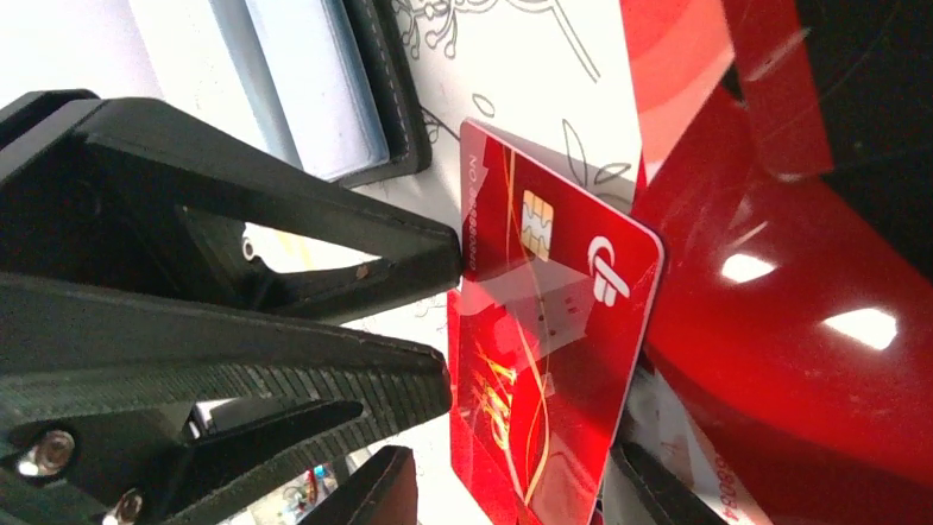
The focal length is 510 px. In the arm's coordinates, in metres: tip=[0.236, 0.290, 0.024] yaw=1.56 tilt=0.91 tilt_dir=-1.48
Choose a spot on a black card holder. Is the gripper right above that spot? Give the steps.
Black card holder: at (401, 166)
Going straight down, the gripper lands at: (564, 441)
Offset right in the picture ≈ -0.058 m
Offset up in the picture ≈ 0.042 m
Picture right, in the arm's axes = (cos(yaw), sin(yaw)) = (cos(1.56), sin(1.56)) = (0.011, 1.000)
Picture up, in the arm's axes = (-sin(yaw), cos(yaw)) = (-1.000, 0.011)
Move = offset right × picture right + offset up × picture up = -0.058 × (0.011, 1.000) + 0.042 × (-1.000, 0.011) = (-0.043, -0.058) m
Goal = tip + move = (0.236, 0.290) + (-0.043, -0.058) = (0.193, 0.232) m
Length of the move = √((-0.043)² + (-0.058)²) = 0.072 m
Lined up (within 0.02 m)? 0.072 ≥ 0.02, so no
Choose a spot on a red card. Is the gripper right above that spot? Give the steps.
Red card: at (561, 255)
Going straight down, the gripper lands at: (564, 441)
Offset right in the picture ≈ -0.004 m
Offset up in the picture ≈ 0.039 m
Picture right, in the arm's axes = (cos(yaw), sin(yaw)) = (cos(1.56), sin(1.56)) = (0.011, 1.000)
Picture up, in the arm's axes = (-sin(yaw), cos(yaw)) = (-1.000, 0.011)
Move = offset right × picture right + offset up × picture up = -0.004 × (0.011, 1.000) + 0.039 × (-1.000, 0.011) = (-0.039, -0.004) m
Goal = tip + move = (0.236, 0.290) + (-0.039, -0.004) = (0.197, 0.286) m
Length of the move = √((-0.039)² + (-0.004)²) = 0.039 m
Lined up (within 0.02 m)? 0.039 ≥ 0.02, so no
